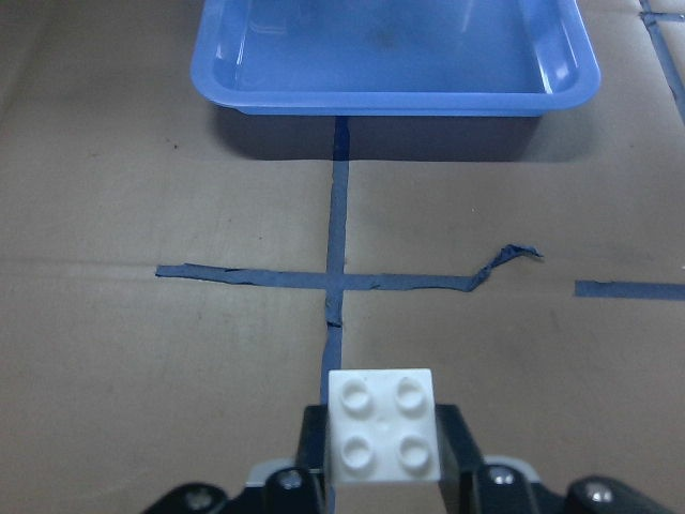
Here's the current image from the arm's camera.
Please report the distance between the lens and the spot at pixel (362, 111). Around 12.1 in.
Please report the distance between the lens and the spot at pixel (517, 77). Around 14.2 in.
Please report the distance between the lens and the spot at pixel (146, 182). Around 12.4 in.
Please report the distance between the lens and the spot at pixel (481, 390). Around 9.9 in.
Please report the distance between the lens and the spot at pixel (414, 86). Around 14.1 in.
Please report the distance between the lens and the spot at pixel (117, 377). Around 10.1 in.
